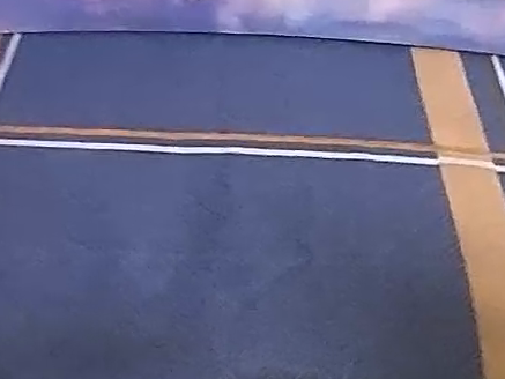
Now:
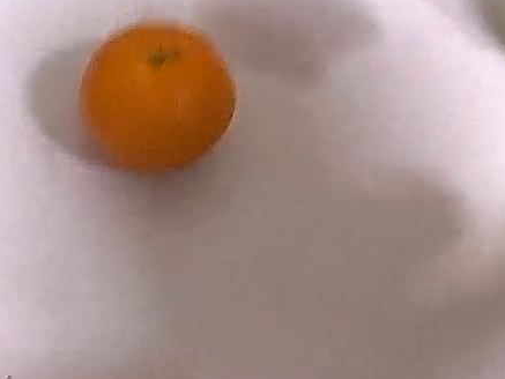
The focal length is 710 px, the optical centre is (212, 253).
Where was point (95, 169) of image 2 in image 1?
out of view
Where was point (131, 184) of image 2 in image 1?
out of view
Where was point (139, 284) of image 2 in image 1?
out of view
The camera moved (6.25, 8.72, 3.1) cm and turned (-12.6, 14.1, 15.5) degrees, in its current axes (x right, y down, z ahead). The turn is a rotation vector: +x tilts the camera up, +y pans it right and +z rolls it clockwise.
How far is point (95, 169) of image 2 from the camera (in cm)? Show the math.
Same point in image 1: out of view, so can't triangulate
Depth ≈ 18.4 cm
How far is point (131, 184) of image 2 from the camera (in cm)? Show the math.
Same point in image 1: out of view, so can't triangulate
Depth ≈ 18.4 cm
